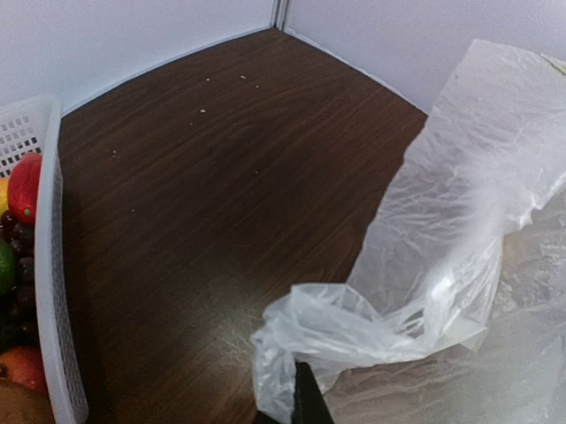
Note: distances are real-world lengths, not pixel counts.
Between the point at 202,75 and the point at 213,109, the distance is 99 millimetres.
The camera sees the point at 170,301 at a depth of 252 millimetres.
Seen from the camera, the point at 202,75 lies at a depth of 441 millimetres.
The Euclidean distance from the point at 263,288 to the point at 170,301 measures 89 millimetres.
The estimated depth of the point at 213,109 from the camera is 398 millimetres.
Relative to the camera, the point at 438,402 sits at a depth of 235 millimetres.
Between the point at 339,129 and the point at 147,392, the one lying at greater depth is the point at 339,129.
